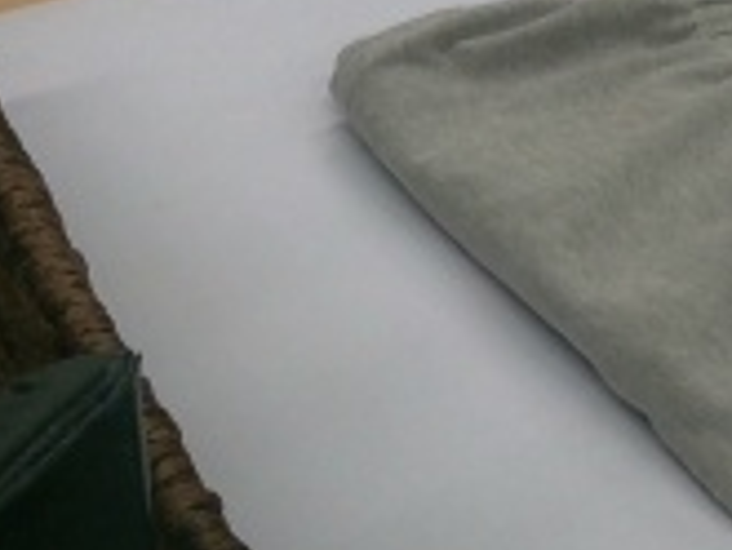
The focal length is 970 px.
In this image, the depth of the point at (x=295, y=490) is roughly 26 cm.
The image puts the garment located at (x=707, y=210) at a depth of 31 cm.
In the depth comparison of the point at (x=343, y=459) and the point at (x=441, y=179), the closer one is the point at (x=343, y=459).
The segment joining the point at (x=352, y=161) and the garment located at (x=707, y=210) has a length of 13 cm.
